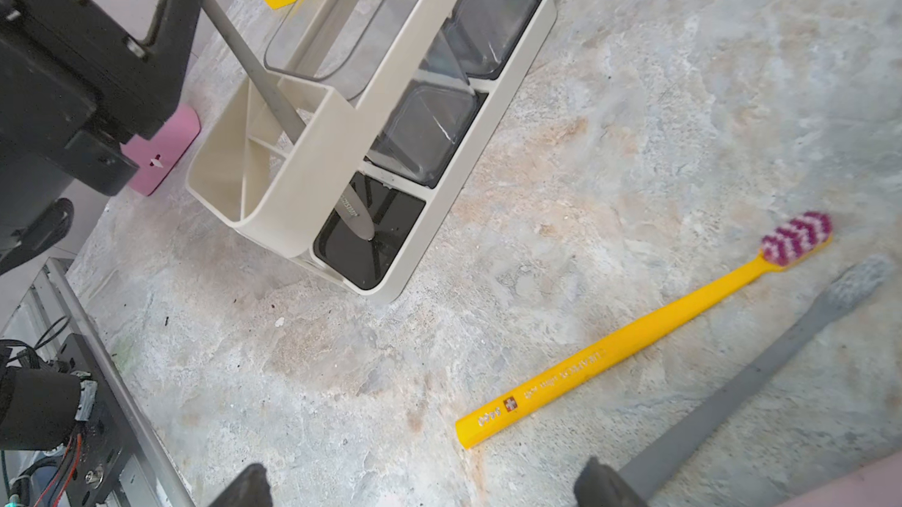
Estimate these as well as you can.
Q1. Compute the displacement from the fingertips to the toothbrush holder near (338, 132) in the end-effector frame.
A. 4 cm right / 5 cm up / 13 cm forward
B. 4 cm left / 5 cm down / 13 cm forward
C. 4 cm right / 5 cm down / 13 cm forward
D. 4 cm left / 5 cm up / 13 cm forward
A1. D. 4 cm left / 5 cm up / 13 cm forward

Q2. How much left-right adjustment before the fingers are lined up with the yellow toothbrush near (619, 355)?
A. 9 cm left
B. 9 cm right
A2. B. 9 cm right

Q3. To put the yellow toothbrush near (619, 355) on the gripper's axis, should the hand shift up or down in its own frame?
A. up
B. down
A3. B. down

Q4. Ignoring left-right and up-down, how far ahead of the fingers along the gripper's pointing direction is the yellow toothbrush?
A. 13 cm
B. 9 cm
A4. B. 9 cm

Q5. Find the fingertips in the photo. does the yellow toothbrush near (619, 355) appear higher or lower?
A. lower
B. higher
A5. B. higher

